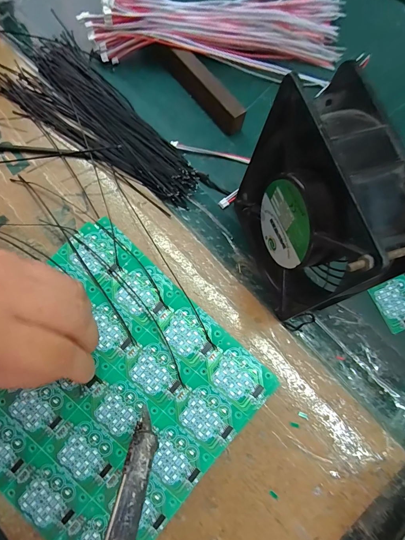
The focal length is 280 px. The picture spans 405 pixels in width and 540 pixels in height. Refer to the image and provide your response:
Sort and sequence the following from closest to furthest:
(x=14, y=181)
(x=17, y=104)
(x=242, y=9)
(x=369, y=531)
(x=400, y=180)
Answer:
(x=400, y=180)
(x=369, y=531)
(x=14, y=181)
(x=17, y=104)
(x=242, y=9)

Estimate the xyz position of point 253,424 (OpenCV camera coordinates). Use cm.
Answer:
(3.9, 12.3, 20.9)

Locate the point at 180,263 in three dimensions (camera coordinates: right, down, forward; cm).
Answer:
(-2.2, -0.1, 25.4)

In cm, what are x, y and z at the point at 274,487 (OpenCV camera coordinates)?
(5.3, 16.4, 19.3)

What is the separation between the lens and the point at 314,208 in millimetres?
185

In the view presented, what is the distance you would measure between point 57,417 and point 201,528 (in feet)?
0.437

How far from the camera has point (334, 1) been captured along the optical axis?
1.297ft

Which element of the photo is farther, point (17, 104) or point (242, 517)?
point (17, 104)

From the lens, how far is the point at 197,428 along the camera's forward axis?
19.2 centimetres

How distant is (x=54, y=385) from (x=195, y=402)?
0.352 ft

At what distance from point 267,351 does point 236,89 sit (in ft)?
0.901

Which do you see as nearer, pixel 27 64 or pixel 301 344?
pixel 301 344

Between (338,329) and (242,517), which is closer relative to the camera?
(242,517)

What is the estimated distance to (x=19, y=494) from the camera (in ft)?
0.522

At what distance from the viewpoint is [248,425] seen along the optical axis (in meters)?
0.208

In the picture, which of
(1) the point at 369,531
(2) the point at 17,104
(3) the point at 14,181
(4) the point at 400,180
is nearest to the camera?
(4) the point at 400,180

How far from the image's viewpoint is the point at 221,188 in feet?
0.956

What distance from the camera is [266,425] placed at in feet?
0.687

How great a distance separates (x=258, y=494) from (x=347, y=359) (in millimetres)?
131

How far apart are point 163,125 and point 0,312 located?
0.258m

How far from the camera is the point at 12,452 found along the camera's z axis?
16.8 cm

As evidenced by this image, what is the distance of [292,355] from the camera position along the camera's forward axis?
0.234 m

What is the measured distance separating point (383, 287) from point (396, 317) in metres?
0.028
